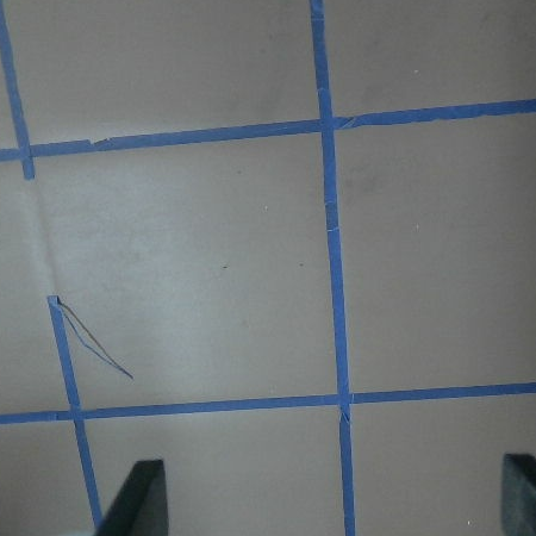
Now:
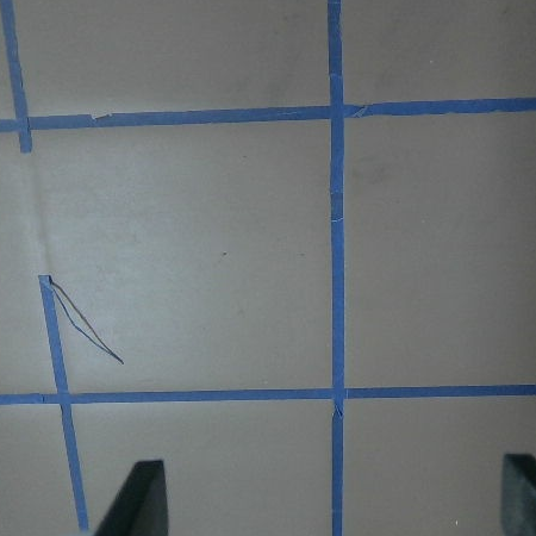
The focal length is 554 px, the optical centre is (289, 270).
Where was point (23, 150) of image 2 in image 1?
[26, 177]
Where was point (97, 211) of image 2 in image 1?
[99, 232]
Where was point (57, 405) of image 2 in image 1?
[70, 421]
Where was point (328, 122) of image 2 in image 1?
[318, 135]
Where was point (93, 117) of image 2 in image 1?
[92, 142]
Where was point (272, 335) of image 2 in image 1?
[275, 344]
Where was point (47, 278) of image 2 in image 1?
[55, 298]
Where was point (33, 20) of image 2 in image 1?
[31, 53]
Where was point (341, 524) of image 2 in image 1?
[353, 528]
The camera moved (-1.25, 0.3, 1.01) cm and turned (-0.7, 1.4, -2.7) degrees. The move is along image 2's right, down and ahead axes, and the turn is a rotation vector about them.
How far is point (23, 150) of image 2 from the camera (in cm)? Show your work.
Match in image 1: (26, 177)
Lens distortion: small
Corrected for the turn = (26, 177) rotated by (0.7, -1.4, 2.7) degrees = (14, 156)
Disparity in x = 14 - 23 = -9 px, too small to triangulate
Depth ≈ 43.8 cm
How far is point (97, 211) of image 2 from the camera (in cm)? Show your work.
Match in image 1: (99, 232)
Lens distortion: small
Corrected for the turn = (99, 232) rotated by (0.7, -1.4, 2.7) degrees = (86, 216)
Disparity in x = 86 - 97 = -11 px
Pixels from centre = 86 - 289 = -203 px
Depth = (focal length × move right - pixels from centre × move ahead) / disparity = (554 × (-1.25) - (-203) × 1.01) / (-11) = (-692.5 - (-205.03)) / (-11) = -487.47 / (-11) = 44.3 cm
